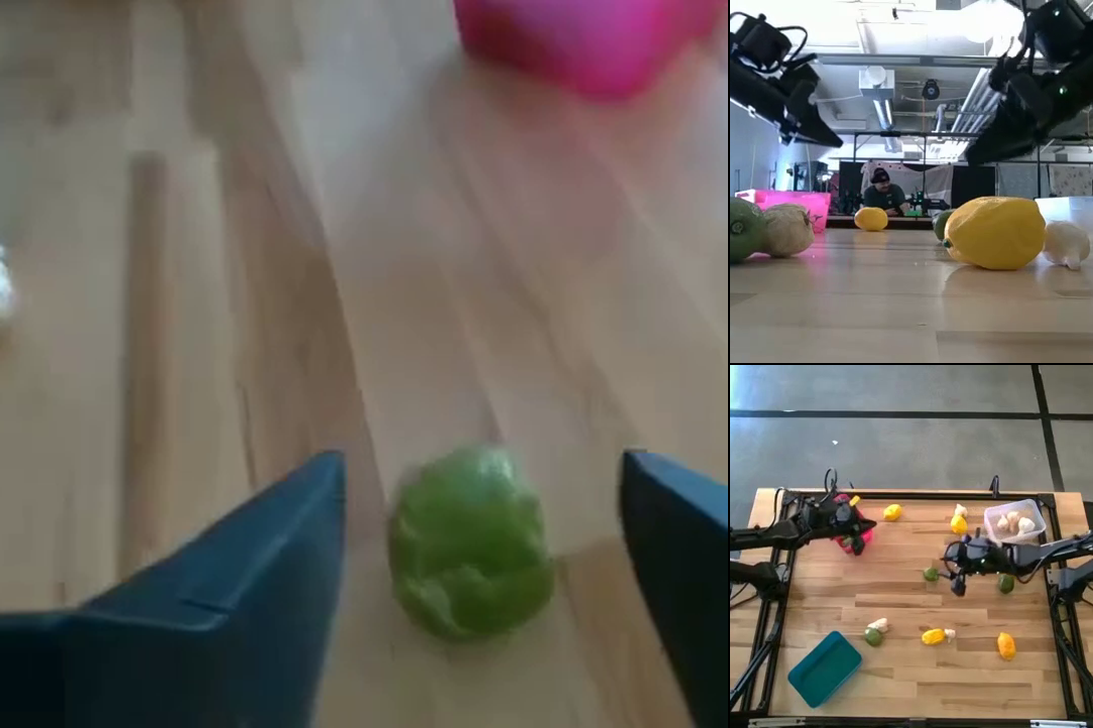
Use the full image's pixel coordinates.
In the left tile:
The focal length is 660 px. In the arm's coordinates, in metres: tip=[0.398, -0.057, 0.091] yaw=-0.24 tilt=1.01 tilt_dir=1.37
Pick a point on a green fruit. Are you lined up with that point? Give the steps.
Green fruit: at (465, 545)
Where the gripper would land if lowered straight down: (490, 601)
Error right in the picture ~ -0.006 m
Error up in the picture ~ 0.012 m
Picture right, in the arm's axes = (cos(yaw), sin(yaw)) = (cos(-0.24), sin(-0.24)) = (0.971, -0.238)
Picture up, in the arm's axes = (-sin(yaw), cos(yaw)) = (0.238, 0.971)
Move = error right * picture right + error up * picture up = -0.006 * (0.971, -0.238) + 0.012 * (0.238, 0.971) = (-0.003, 0.013) m
Goal = tip + move = (0.398, -0.057) + (-0.003, 0.013) = (0.395, -0.044) m
Distance to move = sqrt((-0.003)**2 + 0.013**2) = 0.013 m
Lined up (within 0.02 m)? 0.013 < 0.02, so yes
